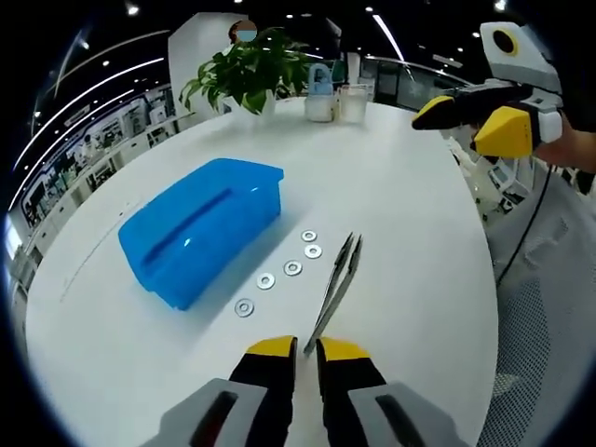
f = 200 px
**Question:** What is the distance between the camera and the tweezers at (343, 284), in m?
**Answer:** 0.159

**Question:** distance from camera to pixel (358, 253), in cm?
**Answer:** 18.3

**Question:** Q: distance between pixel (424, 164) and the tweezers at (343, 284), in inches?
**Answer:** 13.5

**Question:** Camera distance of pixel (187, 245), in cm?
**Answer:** 12.4

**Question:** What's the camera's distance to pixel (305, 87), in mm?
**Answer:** 471

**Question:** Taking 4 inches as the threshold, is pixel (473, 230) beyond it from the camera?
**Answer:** yes

